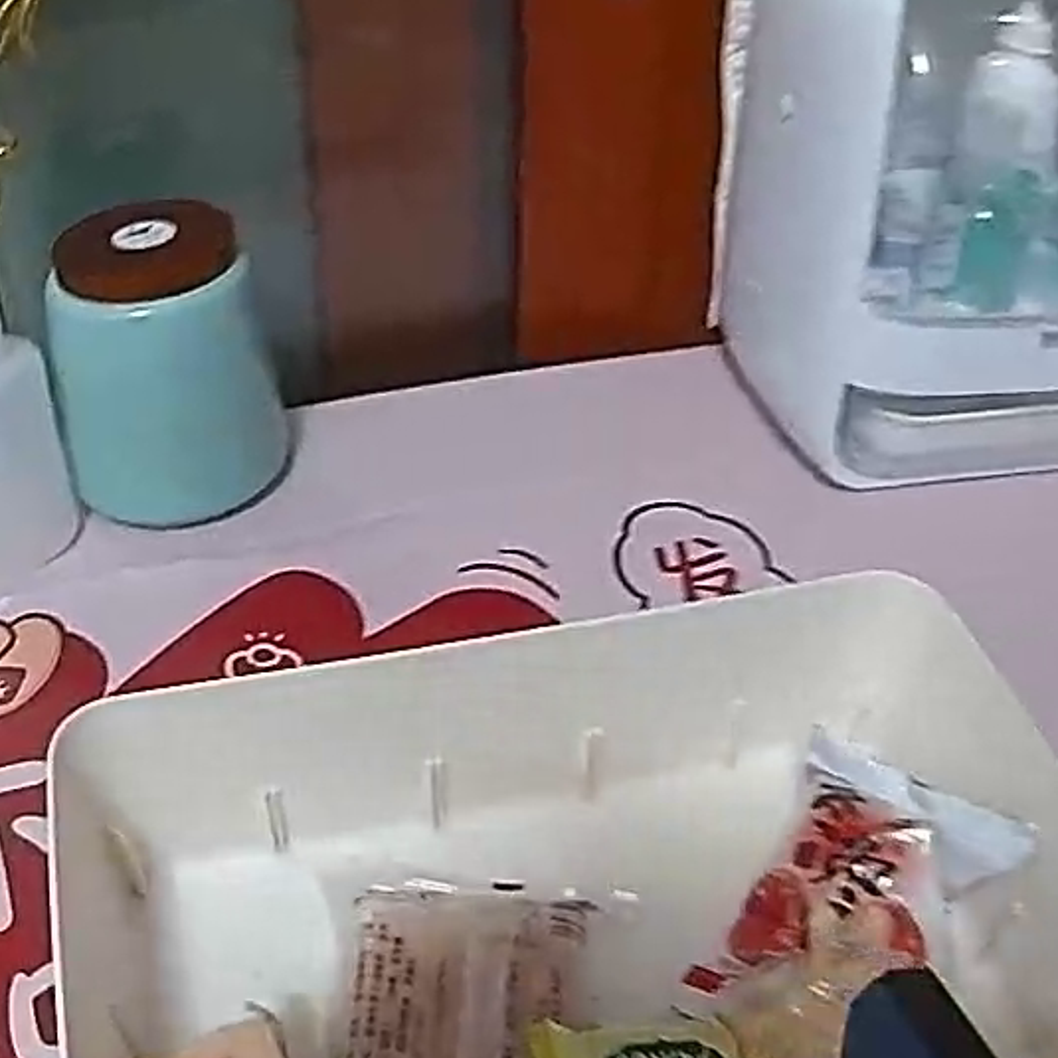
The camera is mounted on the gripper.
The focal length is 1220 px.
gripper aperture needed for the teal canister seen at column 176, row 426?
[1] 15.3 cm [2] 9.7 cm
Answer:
[2] 9.7 cm
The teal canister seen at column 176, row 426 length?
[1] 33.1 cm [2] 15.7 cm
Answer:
[2] 15.7 cm
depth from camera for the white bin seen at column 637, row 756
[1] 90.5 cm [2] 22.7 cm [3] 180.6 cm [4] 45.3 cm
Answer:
[4] 45.3 cm
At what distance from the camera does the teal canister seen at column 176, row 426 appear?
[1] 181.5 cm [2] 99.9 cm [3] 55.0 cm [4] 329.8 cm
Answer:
[3] 55.0 cm
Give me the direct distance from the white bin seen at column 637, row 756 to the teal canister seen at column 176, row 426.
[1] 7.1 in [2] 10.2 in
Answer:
[2] 10.2 in
